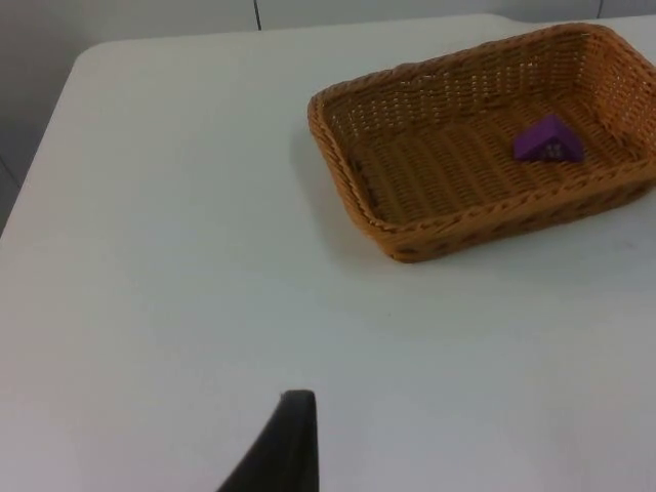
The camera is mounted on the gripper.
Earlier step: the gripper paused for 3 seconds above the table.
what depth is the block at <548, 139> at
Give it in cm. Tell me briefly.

It's 55.6 cm away.

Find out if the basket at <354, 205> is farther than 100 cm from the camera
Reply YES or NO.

NO

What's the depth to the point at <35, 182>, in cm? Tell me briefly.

63.5 cm from the camera.

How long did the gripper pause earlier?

3 seconds

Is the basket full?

No, mostly empty

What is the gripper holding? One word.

Nothing

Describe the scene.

A brown woven basket sits on a plain white table, with a small purple block inside it. A dark gripper finger is visible at the bottom of the view, and the rest of the table is clear.

